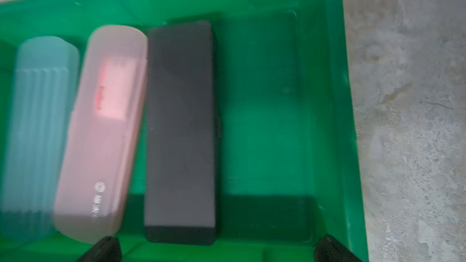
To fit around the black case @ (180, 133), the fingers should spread 3in.
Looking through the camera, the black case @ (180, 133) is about 8in away.
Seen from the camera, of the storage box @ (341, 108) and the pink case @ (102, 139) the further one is the pink case.
